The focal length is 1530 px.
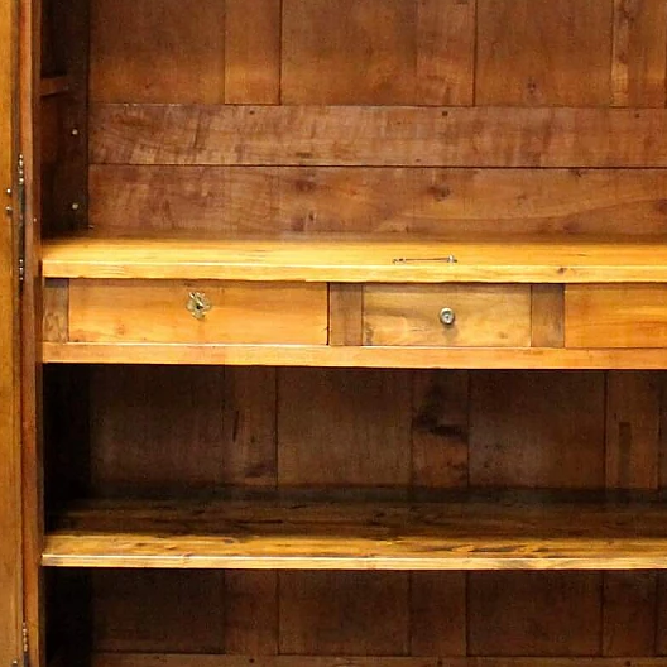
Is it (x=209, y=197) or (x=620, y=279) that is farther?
(x=209, y=197)

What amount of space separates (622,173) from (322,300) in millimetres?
691

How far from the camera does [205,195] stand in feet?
9.05

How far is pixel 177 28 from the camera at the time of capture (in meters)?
2.72

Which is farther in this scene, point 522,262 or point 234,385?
point 234,385

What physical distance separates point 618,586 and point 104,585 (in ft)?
3.08

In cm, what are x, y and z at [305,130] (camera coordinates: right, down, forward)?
(-5, -37, 274)

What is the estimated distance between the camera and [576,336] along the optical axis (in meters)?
2.36

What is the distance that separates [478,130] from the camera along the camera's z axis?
2727 mm

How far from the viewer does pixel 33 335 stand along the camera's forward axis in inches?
92.8

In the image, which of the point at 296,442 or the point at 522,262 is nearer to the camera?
the point at 522,262

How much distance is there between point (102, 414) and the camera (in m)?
2.84

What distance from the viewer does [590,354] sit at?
7.75 feet

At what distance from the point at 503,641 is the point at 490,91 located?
101 centimetres

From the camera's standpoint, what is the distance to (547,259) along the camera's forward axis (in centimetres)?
239

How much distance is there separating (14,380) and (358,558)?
1.98 ft

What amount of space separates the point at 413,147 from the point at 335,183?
0.16m

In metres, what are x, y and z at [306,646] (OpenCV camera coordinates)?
(-0.05, 0.57, 2.89)

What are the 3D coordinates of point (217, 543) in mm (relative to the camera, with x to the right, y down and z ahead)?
(-183, 330, 2494)

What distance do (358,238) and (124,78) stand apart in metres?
0.51

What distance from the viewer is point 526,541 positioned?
253 cm
